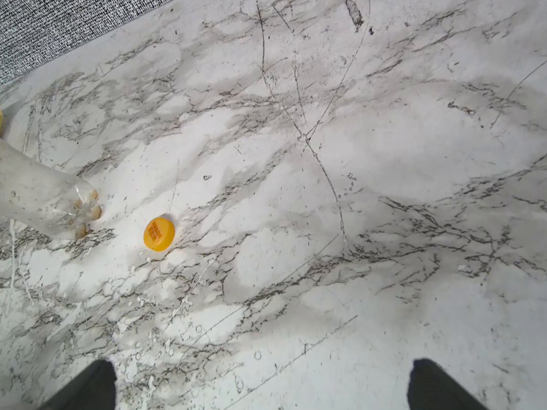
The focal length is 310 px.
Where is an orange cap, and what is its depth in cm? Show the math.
Pixel: (158, 234)
Edges: (154, 250), (165, 218)
Span in the image = √((165 - 154)² + (250 - 218)²) = 34 px
Real span ≈ 2.9 cm
Depth = focal length · real span / span in the image = 310 · 2.9 / 34 = 26.4 cm
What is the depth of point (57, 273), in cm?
32.3
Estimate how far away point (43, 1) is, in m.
0.471
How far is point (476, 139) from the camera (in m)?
0.212
